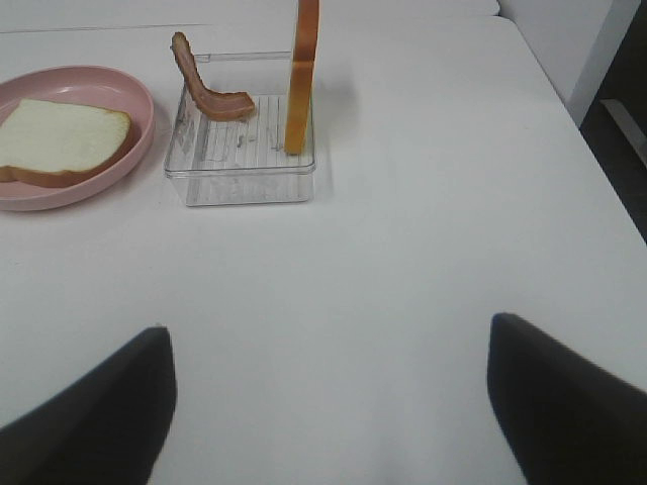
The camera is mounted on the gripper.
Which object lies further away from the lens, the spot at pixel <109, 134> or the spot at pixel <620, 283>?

The spot at pixel <109, 134>

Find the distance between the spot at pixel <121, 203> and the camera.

Approximately 47.8 centimetres

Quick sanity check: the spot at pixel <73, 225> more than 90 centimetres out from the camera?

No

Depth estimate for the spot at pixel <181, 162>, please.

Approximately 47.5 centimetres

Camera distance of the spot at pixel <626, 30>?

Approximately 51.2 centimetres

